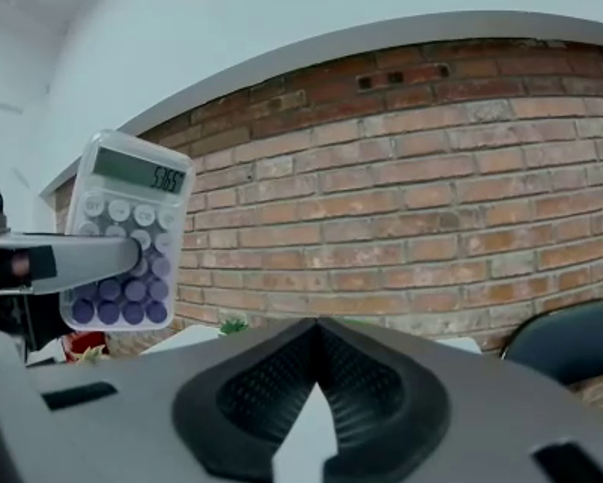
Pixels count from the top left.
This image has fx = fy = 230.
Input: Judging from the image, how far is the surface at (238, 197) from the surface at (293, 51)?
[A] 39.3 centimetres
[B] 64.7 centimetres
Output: [A] 39.3 centimetres
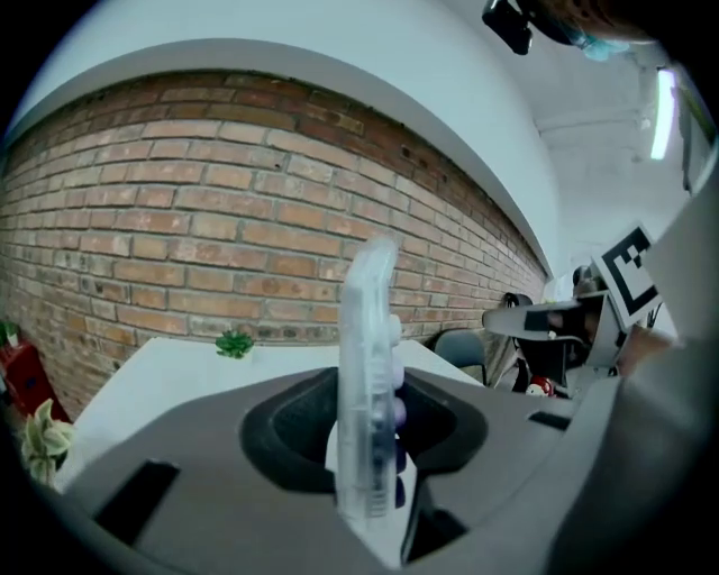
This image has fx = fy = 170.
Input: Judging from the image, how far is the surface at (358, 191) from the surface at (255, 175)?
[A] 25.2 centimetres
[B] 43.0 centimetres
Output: [A] 25.2 centimetres
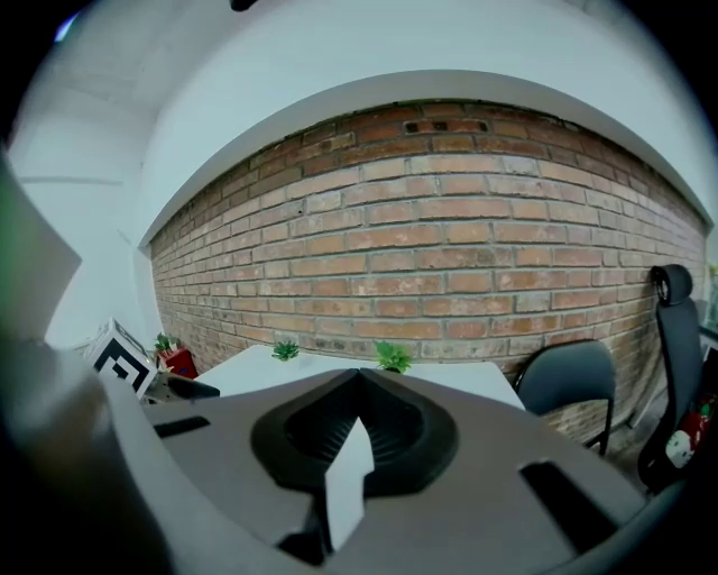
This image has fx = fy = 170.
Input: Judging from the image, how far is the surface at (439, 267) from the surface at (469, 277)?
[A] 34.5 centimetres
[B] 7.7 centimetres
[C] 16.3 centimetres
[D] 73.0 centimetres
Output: [B] 7.7 centimetres
